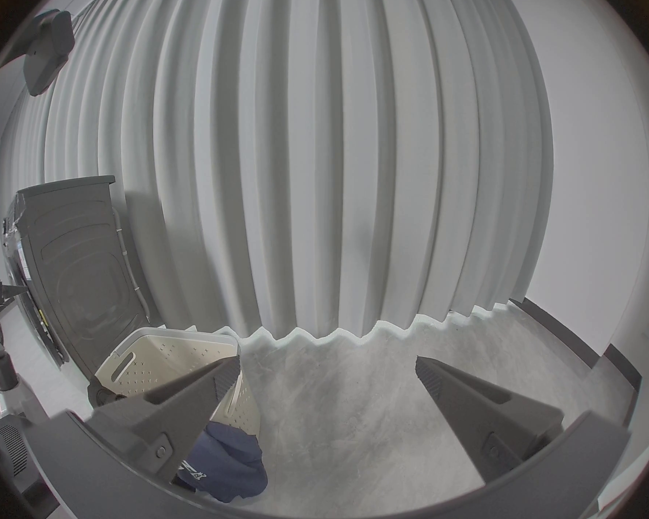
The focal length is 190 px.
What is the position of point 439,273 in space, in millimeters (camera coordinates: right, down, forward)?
(557, 64, 841)

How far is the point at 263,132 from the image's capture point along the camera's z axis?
0.56 metres

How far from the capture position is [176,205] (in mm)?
627

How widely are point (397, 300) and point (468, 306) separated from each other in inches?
18.58

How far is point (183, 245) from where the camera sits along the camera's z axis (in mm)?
686

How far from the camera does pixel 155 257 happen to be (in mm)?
693

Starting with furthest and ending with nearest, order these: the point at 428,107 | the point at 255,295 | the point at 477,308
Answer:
the point at 477,308
the point at 255,295
the point at 428,107

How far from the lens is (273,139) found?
0.60 m

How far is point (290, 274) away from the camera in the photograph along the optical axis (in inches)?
31.55

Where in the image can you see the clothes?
(224, 461)

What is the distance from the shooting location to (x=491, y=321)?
890 millimetres

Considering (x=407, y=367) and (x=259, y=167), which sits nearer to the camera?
(x=259, y=167)

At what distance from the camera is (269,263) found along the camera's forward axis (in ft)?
2.35

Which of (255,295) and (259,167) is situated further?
(255,295)

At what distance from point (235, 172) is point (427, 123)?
752 mm

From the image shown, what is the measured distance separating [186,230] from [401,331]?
1.11 meters

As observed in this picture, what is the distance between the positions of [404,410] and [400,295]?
0.50m

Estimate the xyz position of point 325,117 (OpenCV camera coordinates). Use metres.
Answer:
(0.004, -0.490, 0.568)
